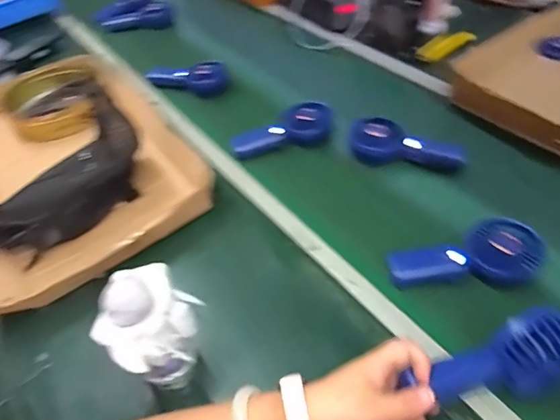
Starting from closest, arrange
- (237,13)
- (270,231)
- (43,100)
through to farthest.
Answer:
(270,231), (43,100), (237,13)

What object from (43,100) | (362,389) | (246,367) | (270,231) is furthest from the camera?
(43,100)

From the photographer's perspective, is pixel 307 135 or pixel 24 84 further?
pixel 24 84

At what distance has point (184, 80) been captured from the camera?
0.91m

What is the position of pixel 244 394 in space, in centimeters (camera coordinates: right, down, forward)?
(-3.0, 15.8, 37.9)

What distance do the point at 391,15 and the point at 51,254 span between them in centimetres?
82.4

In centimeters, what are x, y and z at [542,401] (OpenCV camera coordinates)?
(32.5, 23.8, 55.0)

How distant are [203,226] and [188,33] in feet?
2.25

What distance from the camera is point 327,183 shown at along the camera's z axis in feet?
2.47

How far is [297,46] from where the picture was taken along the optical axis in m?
1.00

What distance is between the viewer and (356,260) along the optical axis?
0.74 meters

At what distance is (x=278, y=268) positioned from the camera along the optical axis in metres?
0.58

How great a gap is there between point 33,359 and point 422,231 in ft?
1.87

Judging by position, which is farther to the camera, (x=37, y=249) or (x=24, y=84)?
(x=24, y=84)

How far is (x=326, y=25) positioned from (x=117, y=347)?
87.8cm

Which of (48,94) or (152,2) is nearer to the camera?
(48,94)

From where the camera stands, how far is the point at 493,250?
0.54 meters

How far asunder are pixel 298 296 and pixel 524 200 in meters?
0.38

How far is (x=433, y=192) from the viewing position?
0.70 m

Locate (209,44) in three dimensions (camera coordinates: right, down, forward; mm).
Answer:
(-176, -411, 1101)

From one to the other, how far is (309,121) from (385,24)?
0.40 m

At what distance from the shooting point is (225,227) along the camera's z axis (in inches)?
25.06

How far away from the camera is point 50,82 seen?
890 mm
